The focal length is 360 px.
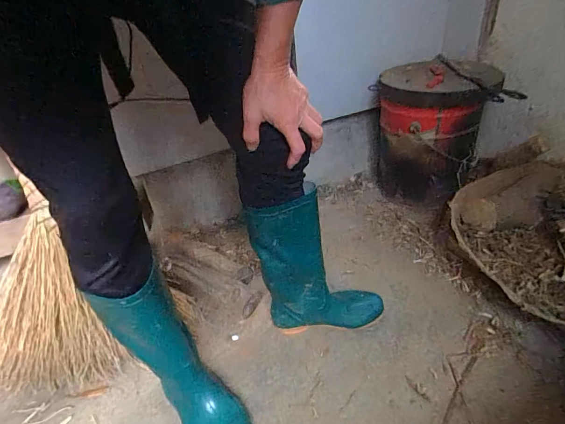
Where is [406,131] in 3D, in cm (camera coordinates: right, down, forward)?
(33.6, -21.7, 96.7)

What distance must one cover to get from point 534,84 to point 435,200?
15.07 inches

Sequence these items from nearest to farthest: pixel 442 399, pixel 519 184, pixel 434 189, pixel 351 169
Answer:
pixel 442 399
pixel 519 184
pixel 434 189
pixel 351 169

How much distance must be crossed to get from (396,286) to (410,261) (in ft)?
0.335

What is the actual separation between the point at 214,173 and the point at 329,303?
0.563 m

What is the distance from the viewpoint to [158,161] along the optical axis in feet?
3.036

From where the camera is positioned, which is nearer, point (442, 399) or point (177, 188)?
point (442, 399)

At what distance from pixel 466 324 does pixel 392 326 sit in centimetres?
15.0

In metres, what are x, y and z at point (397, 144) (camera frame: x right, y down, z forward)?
(0.351, -0.207, 1.088)

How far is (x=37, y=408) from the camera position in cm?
67.2

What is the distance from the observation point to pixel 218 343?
76.4 centimetres

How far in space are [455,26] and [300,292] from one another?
0.931 metres

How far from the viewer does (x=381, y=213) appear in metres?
1.093

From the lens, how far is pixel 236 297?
30.96 inches

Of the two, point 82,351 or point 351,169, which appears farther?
point 351,169

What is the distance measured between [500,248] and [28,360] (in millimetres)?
1039

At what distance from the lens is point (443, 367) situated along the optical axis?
2.202 ft

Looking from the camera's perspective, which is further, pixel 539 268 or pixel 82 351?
pixel 539 268

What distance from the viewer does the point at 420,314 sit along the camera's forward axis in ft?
2.573

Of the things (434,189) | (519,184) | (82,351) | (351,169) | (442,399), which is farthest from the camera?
(351,169)

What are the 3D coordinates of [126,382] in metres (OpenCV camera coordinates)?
(-0.309, 0.338, 0.706)

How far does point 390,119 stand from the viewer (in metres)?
1.015

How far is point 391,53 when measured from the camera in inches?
46.26
